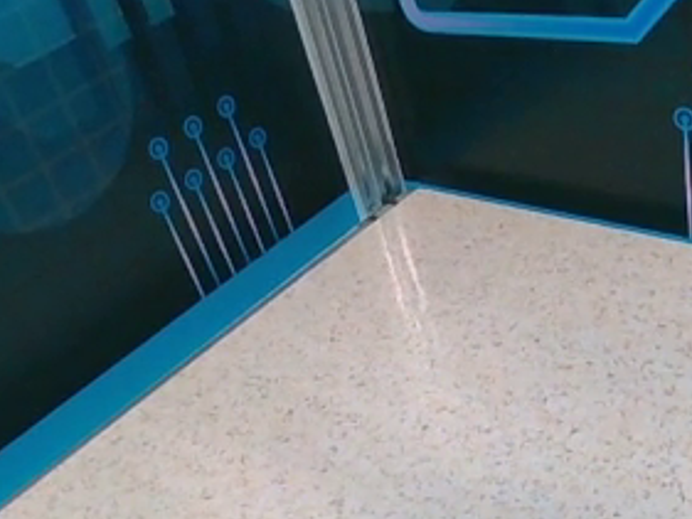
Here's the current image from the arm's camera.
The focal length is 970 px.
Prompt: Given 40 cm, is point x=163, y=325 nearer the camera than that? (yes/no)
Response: No

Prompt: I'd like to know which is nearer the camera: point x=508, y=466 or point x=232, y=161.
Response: Point x=508, y=466

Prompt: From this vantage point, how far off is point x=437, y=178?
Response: Approx. 91.4 cm

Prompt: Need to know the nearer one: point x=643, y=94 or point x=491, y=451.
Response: Point x=491, y=451

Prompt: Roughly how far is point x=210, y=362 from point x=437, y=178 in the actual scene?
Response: Approx. 29.8 cm

